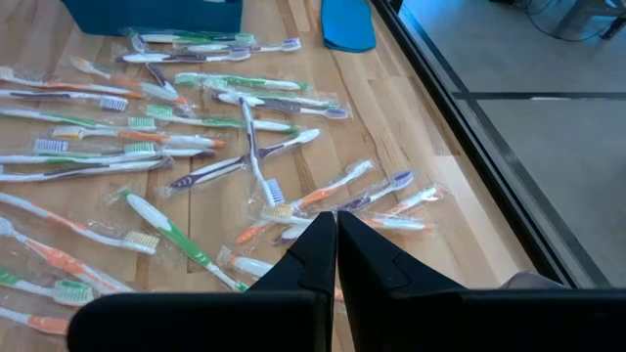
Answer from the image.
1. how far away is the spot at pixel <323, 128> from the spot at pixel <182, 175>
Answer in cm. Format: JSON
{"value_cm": 19}
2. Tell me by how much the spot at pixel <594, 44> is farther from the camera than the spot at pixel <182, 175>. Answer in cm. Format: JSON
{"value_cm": 232}
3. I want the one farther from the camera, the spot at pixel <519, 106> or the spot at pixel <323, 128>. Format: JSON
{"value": "spot at pixel <519, 106>"}
